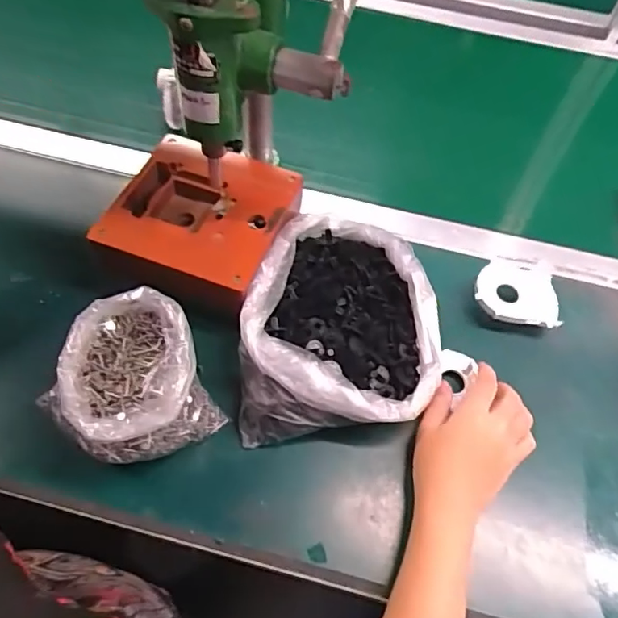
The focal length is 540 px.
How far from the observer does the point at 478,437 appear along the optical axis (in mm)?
433

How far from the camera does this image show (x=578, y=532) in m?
0.445

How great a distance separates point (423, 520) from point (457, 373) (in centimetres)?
13.8

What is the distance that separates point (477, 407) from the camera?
446 mm

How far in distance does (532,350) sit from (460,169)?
69.5 centimetres

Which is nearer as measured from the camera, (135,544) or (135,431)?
(135,431)

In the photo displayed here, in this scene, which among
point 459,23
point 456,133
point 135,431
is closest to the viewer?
point 135,431

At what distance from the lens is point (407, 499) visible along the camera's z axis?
440 millimetres

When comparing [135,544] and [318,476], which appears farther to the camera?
[135,544]

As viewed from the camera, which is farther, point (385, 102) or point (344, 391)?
point (385, 102)

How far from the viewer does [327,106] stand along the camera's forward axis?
3.625 feet

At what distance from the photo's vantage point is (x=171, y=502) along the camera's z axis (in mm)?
432

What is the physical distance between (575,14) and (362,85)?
0.358 metres

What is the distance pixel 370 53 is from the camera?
93.9 cm

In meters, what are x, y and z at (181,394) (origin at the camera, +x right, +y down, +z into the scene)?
(-0.094, 0.063, 0.400)

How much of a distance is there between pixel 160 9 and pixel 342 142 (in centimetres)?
84.6

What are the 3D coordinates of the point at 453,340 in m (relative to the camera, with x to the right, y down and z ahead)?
(0.149, 0.033, 0.558)

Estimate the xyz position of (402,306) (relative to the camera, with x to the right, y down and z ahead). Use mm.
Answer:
(82, -2, 475)

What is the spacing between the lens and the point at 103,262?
548 millimetres

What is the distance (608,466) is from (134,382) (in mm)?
409

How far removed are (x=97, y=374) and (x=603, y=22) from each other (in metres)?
0.882

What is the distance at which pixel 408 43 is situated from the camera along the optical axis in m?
0.903

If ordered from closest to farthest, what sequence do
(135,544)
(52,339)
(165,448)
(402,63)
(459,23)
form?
(165,448) → (52,339) → (135,544) → (459,23) → (402,63)
